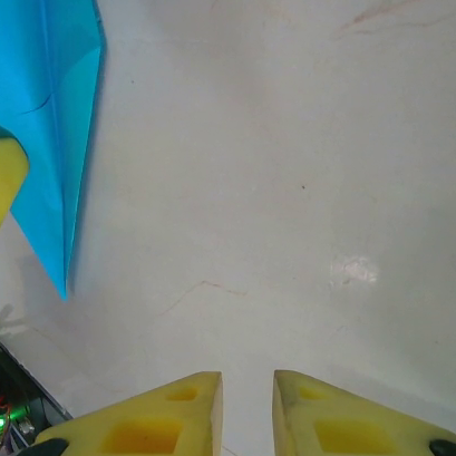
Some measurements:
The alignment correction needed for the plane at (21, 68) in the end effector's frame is 8.4 cm left and 5.5 cm up.
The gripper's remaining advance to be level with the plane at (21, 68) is 10.2 cm.
